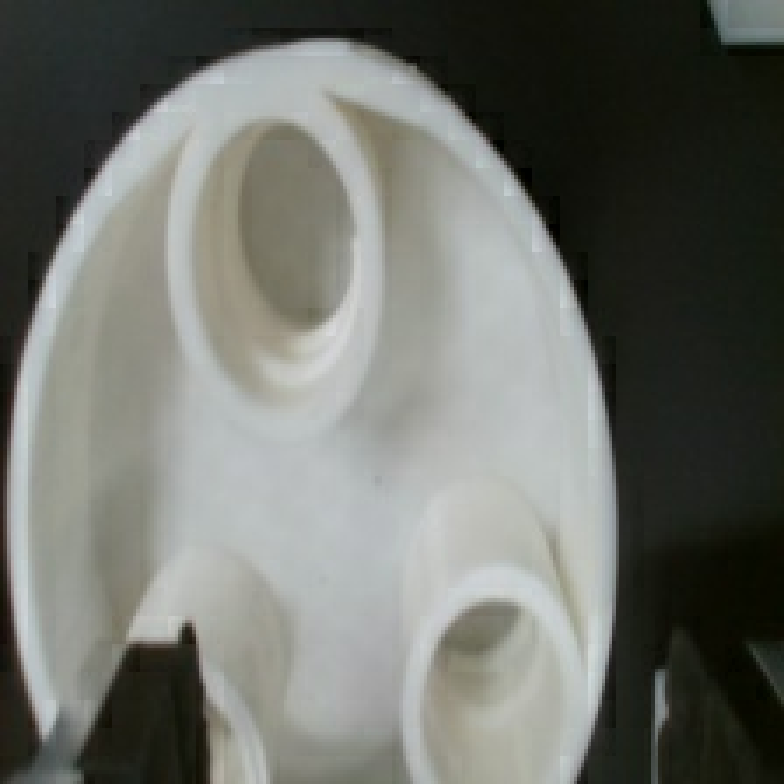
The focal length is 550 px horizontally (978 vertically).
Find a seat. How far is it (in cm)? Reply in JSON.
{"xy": [351, 456], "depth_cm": 11.6}
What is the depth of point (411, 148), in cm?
10.4
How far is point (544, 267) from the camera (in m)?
0.090
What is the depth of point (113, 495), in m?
0.115
